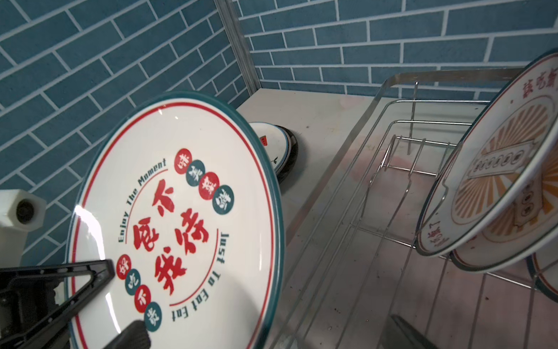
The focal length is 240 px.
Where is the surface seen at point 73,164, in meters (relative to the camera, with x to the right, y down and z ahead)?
(-0.450, -0.019, 0.497)

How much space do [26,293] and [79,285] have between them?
0.031 metres

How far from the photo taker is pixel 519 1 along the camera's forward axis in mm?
363

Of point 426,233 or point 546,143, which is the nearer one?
point 546,143

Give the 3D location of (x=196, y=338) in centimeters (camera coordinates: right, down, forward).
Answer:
(-4.8, 8.8, 13.0)

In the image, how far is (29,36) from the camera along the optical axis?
41.5cm

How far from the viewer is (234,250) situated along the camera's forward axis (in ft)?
0.425

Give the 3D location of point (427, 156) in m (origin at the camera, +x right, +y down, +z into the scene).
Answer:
(0.228, -0.025, 0.392)

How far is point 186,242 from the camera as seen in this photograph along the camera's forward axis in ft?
0.497

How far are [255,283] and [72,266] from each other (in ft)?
0.511

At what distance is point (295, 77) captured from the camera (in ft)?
2.281

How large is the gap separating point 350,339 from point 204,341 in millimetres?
184

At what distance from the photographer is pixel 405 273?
280 millimetres

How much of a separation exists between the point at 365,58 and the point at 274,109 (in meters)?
0.231

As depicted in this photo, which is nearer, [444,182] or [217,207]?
[217,207]

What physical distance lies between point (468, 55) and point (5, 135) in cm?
81.9

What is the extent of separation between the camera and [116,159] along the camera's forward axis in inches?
7.44

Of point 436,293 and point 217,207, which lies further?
point 436,293

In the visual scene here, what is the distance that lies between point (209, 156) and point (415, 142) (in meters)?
0.381

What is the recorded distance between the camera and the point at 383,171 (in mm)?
395

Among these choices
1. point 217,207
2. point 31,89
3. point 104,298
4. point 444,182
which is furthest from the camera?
point 31,89

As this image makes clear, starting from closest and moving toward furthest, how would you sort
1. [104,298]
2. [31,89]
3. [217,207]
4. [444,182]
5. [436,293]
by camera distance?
[217,207]
[104,298]
[436,293]
[444,182]
[31,89]

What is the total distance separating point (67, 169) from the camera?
19.31 inches
